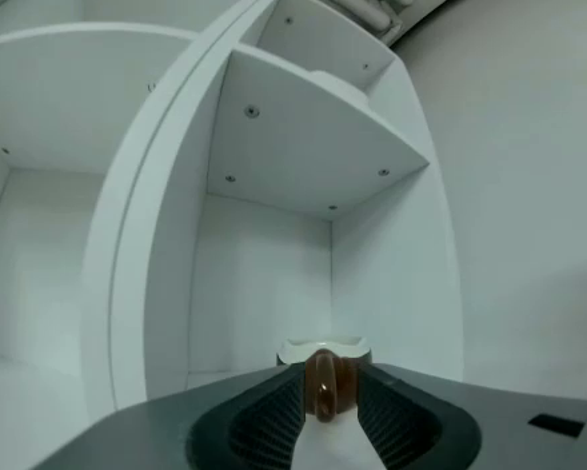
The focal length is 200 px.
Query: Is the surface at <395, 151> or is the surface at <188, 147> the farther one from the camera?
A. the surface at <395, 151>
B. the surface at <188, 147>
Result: A. the surface at <395, 151>
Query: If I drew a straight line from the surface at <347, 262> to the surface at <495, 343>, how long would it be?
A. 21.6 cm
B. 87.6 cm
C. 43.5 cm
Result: C. 43.5 cm
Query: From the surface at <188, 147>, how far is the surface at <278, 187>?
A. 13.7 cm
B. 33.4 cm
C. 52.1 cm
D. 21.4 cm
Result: D. 21.4 cm
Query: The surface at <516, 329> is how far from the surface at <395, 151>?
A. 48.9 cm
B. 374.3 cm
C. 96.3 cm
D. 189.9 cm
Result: A. 48.9 cm
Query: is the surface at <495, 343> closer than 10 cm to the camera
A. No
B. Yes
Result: A. No
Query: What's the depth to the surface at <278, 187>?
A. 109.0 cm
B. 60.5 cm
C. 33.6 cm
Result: C. 33.6 cm
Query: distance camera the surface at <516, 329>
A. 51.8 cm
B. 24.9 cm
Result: B. 24.9 cm
